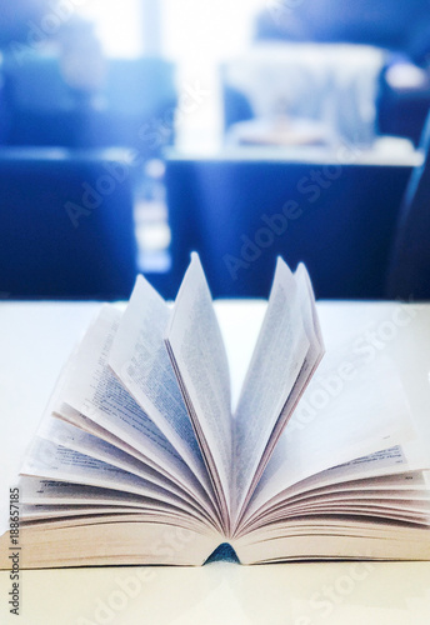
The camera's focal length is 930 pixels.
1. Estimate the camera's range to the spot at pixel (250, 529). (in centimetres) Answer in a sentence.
The spot at pixel (250, 529) has a depth from the camera of 46.2 centimeters.
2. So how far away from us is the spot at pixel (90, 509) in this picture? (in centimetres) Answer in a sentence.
The spot at pixel (90, 509) sits 46.4 centimeters from the camera.
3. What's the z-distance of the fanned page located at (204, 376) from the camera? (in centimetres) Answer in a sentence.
Judging by eye, the fanned page located at (204, 376) is 47.7 centimeters from the camera.
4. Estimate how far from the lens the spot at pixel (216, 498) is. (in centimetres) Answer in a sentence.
Relative to the camera, the spot at pixel (216, 498) sits at a depth of 46.2 centimeters.
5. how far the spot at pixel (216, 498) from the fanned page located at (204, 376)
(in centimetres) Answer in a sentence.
The straight-line distance between the spot at pixel (216, 498) and the fanned page located at (204, 376) is 6.1 centimeters.
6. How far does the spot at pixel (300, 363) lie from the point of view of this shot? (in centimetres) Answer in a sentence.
The distance between the camera and the spot at pixel (300, 363) comes out to 45.5 centimeters.
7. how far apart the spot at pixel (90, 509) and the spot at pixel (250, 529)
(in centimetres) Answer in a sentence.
The real-world distance between the spot at pixel (90, 509) and the spot at pixel (250, 529) is approximately 8.0 centimeters.
